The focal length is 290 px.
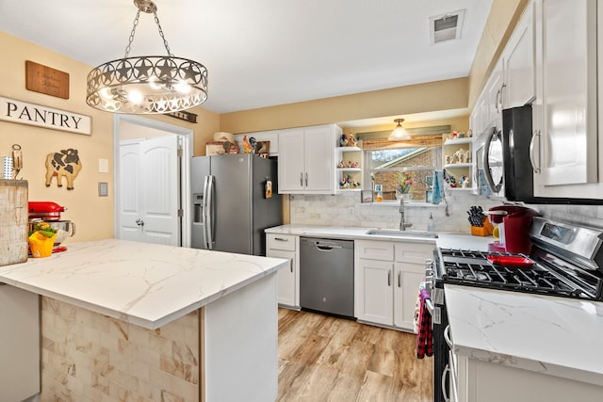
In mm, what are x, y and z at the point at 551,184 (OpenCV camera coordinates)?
(812, -52, 938)

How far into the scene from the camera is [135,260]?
1711 mm

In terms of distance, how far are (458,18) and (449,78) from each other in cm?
104

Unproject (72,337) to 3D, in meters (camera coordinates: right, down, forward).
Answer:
(-1.25, 0.74, 1.57)

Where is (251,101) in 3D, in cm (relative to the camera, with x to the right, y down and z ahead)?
(-62, -123, 354)

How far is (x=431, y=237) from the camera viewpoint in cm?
281

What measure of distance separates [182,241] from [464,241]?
9.95 ft

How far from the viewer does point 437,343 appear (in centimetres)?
135

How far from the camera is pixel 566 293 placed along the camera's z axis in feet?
3.45

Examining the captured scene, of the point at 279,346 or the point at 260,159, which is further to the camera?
the point at 260,159

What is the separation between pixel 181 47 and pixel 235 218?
173 cm

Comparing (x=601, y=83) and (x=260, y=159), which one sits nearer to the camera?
(x=601, y=83)

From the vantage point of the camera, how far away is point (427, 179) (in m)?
3.22

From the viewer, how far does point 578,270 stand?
1.17m

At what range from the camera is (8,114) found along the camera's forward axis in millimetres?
1995

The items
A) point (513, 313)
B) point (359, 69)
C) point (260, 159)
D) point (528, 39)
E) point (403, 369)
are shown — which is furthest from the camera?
point (260, 159)

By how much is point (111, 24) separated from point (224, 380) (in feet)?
7.53

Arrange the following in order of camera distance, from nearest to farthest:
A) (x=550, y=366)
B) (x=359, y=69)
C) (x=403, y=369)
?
(x=550, y=366) → (x=403, y=369) → (x=359, y=69)

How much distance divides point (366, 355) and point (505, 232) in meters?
1.40

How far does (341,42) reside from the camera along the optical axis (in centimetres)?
218

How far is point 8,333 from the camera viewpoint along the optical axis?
155cm

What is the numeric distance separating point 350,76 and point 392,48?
0.59 metres

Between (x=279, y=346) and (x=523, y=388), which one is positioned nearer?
(x=523, y=388)
